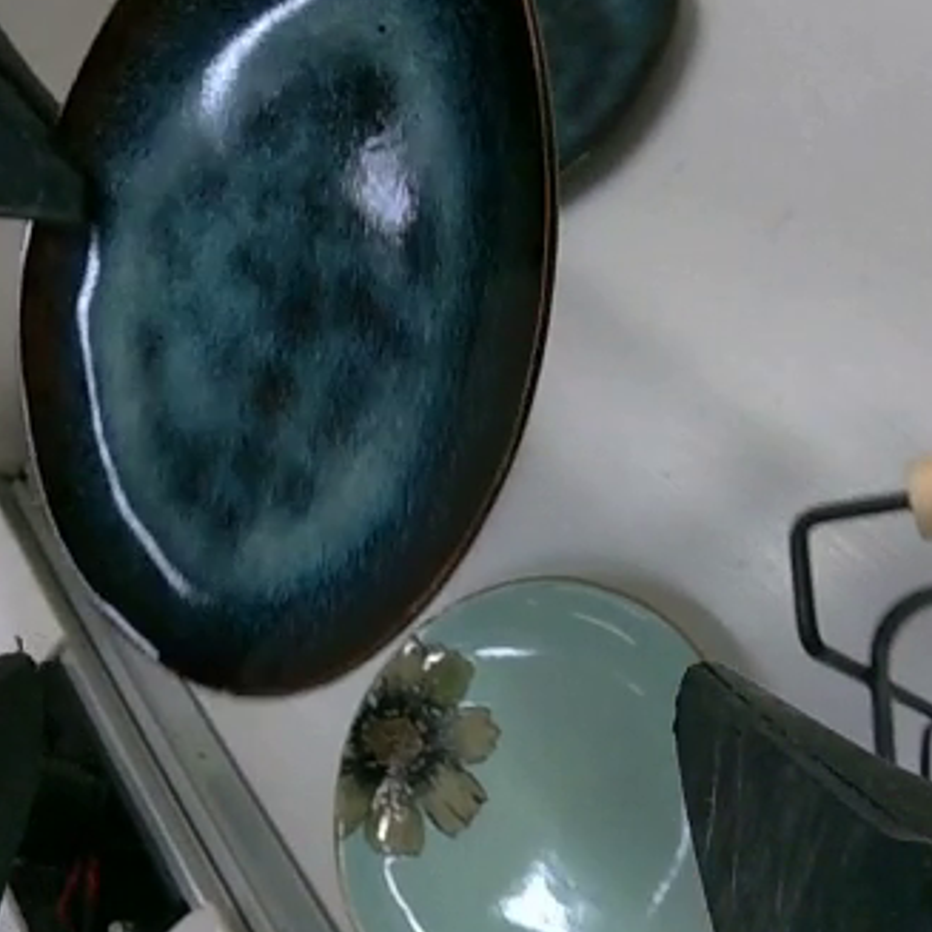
<question>For a two-finger grasp, how wide is the painted flower at column 414, row 739?</question>
<answer>around 58 millimeters</answer>
<question>Please, the length of the painted flower at column 414, row 739?</question>
<answer>around 97 millimeters</answer>
<question>closer one? the dark glossy plate at column 280, row 349 / the painted flower at column 414, row 739</question>
<answer>the dark glossy plate</answer>
<question>Estimate how far from the lens the floral plate at column 517, row 859 is.</question>
<answer>around 483 millimeters</answer>
